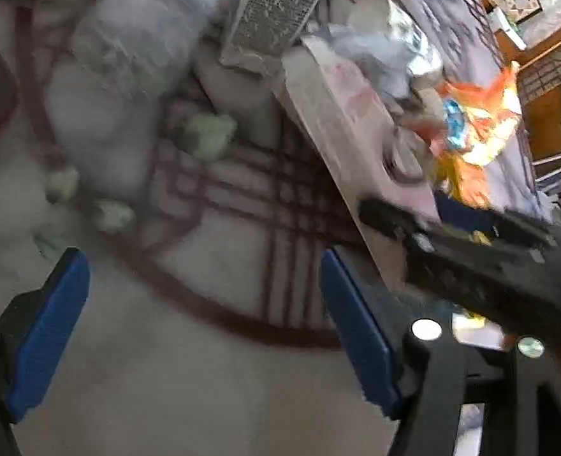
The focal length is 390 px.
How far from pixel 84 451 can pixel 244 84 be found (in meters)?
0.232

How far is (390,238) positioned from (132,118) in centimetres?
15.4

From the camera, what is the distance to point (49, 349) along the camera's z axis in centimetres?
8.1

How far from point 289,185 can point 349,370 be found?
0.126m

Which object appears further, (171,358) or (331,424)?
(331,424)

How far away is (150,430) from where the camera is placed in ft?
0.551

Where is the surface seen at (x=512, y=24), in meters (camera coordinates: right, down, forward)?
(1.748, -1.302, 2.183)

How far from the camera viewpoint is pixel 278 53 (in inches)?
8.87

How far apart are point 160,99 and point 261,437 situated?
0.658ft

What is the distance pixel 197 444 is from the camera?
17.9 cm

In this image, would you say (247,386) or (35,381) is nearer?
(35,381)

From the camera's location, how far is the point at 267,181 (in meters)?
0.234

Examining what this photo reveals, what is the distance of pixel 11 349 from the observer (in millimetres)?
68

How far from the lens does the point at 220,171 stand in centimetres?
21.8

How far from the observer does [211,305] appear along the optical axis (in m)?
0.199

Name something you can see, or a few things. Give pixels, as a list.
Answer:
- crushed clear bottle (158, 7)

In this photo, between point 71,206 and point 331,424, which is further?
point 331,424

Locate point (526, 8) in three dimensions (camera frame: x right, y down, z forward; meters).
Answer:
(1.987, -1.483, 2.217)
